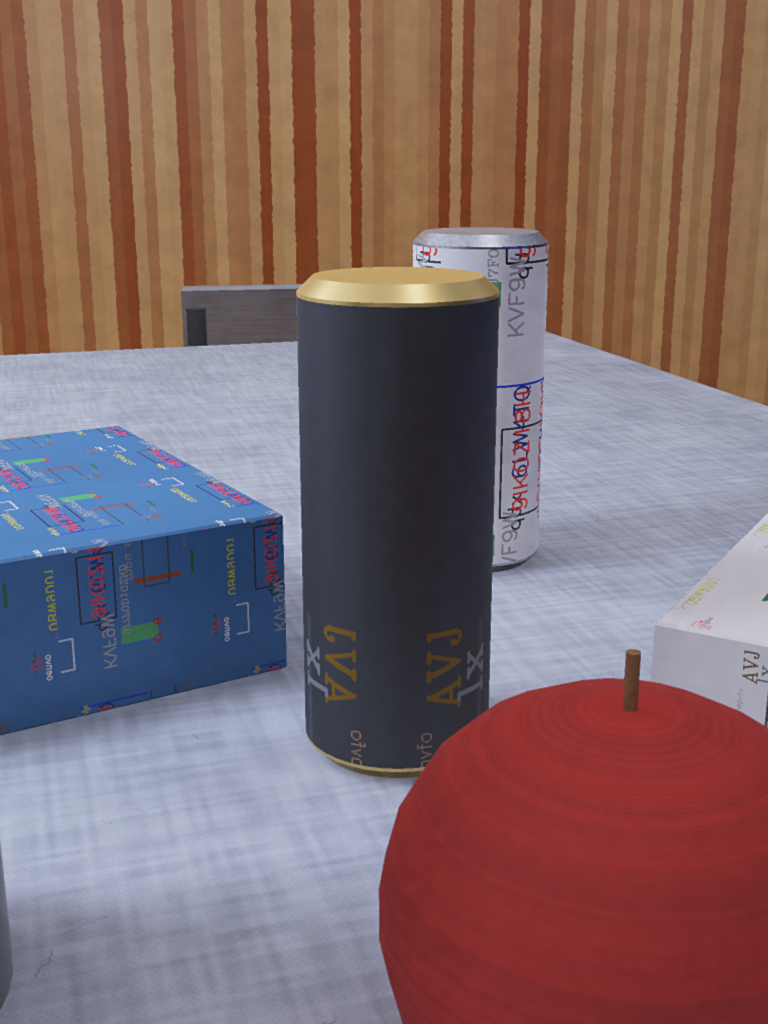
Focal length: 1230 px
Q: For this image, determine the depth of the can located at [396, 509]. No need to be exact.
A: The can located at [396, 509] sits about 12 inches away.
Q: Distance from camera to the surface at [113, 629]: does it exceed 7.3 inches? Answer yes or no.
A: yes
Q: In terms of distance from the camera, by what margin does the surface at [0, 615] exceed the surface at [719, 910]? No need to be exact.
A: Roughly 7 inches farther from the camera.
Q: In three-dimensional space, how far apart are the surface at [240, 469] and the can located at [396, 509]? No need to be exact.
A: They're about 14 inches apart.
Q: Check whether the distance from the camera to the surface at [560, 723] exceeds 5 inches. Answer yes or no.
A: yes
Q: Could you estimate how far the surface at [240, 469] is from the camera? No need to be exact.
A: Close to 26 inches.
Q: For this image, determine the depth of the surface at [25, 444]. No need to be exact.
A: Estimated at 19 inches.
